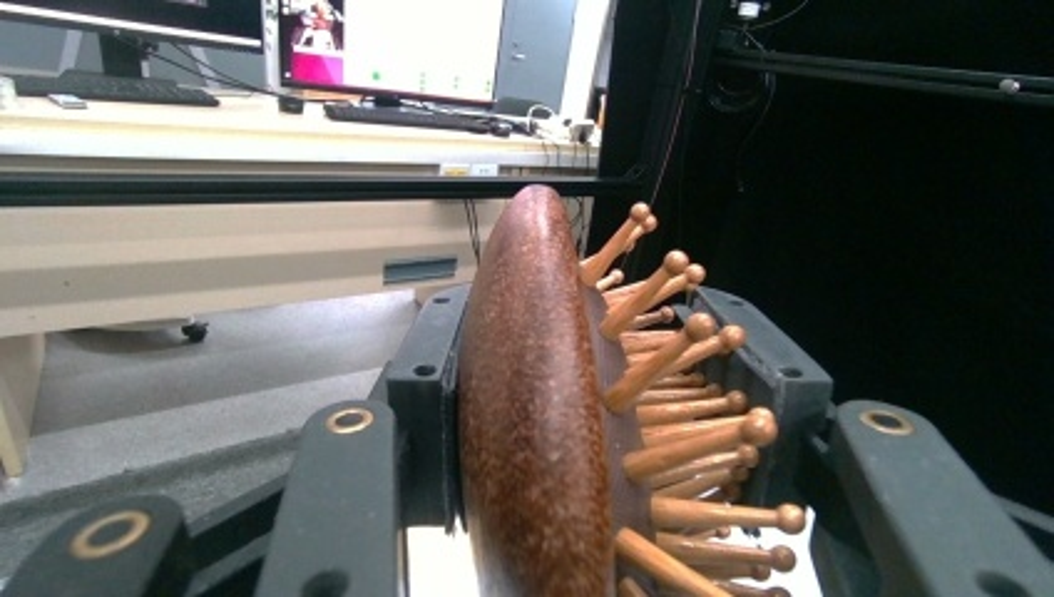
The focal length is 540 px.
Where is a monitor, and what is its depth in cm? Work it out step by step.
Position in the image: (394, 50)
Edge pixels: (279, 53), (498, 53)
Span in pixels = 498 - 279 = 219 px
Real span: about 61.6 cm
Depth = focal length * real span / span in pixels = 540 * 61.6 / 219 = 151.9 cm
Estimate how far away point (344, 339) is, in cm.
180.1
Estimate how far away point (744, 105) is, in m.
1.283
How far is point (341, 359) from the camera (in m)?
1.700
